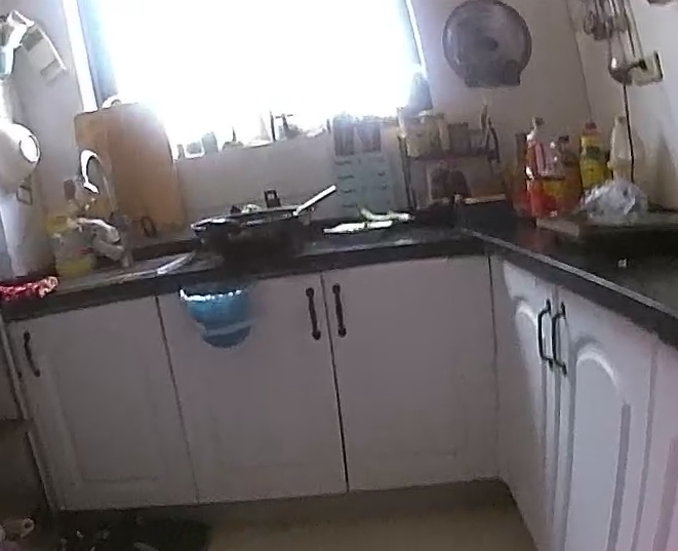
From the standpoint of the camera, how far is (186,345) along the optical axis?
1.525 m

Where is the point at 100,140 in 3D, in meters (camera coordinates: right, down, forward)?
(-0.762, -0.481, 1.975)

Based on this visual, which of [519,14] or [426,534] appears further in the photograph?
[519,14]

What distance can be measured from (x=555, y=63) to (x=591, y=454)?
1.438m

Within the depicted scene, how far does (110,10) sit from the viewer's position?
6.809ft

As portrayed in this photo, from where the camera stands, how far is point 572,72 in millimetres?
1940

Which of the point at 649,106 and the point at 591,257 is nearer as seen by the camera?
the point at 591,257

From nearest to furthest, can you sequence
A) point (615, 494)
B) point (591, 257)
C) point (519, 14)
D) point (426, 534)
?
point (615, 494), point (591, 257), point (426, 534), point (519, 14)

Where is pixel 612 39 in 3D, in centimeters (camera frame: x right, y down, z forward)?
(84.1, -73.9, 167.4)

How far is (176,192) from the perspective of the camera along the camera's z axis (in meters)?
2.008

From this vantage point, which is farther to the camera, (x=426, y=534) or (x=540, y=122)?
(x=540, y=122)

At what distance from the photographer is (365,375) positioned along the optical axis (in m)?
1.541

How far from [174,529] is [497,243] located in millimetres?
1131

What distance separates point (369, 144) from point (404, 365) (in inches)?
31.37

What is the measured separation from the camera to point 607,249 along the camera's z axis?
1.018 metres

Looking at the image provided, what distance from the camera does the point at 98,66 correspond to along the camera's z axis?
2096mm

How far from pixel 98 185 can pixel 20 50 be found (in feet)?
2.191

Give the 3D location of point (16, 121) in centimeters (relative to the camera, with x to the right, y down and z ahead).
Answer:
(-105.2, -58.4, 193.1)

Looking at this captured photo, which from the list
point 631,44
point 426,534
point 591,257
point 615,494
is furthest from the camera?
point 631,44

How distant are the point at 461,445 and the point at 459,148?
901 millimetres

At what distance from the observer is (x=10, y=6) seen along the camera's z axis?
192.3 cm

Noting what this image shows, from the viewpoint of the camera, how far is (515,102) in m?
1.964

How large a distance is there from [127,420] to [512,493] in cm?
102.5
